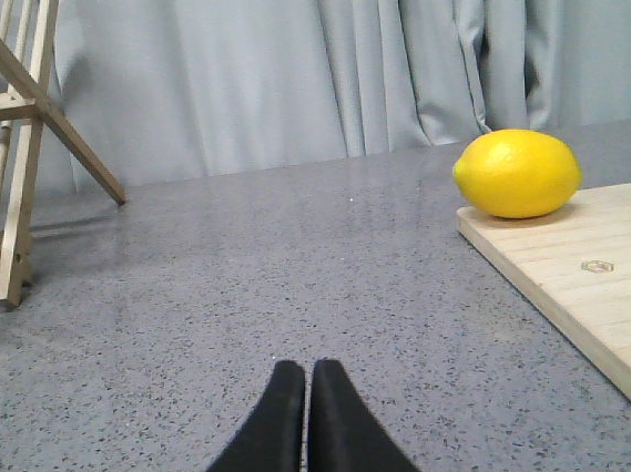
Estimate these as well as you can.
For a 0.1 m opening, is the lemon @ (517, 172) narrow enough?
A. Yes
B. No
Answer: A
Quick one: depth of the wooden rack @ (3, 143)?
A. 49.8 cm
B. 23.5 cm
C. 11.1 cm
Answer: A
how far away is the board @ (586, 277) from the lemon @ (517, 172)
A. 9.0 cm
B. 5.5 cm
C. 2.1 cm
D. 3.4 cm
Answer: A
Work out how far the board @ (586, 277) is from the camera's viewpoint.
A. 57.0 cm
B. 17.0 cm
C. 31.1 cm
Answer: C
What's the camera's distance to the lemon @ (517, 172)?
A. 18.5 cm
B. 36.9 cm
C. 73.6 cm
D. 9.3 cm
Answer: B
